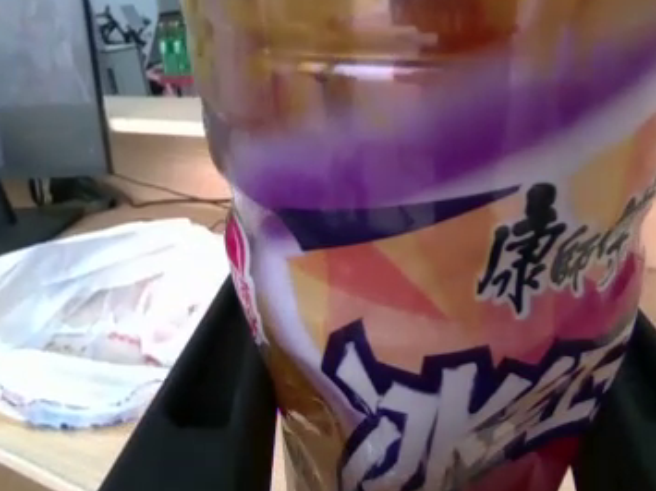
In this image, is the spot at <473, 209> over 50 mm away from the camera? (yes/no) Yes
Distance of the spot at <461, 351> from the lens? 73 mm
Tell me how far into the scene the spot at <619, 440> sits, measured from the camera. 78 mm
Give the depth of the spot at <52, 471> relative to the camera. 511 mm
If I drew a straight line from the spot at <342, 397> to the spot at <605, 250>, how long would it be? 38 mm
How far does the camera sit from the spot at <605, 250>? 70 mm
